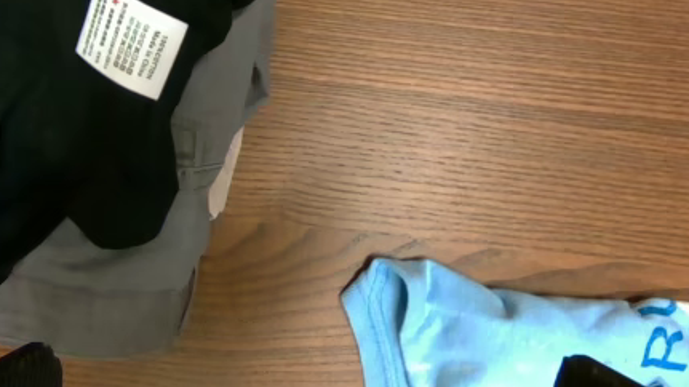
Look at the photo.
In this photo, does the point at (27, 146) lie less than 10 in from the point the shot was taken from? yes
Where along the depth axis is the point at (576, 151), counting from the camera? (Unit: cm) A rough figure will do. 33 cm
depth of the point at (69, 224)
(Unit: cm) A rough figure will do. 22 cm
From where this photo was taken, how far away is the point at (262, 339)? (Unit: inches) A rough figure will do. 13 in
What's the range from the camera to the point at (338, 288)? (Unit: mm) 322 mm
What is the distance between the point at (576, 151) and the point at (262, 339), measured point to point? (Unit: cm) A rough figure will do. 23 cm
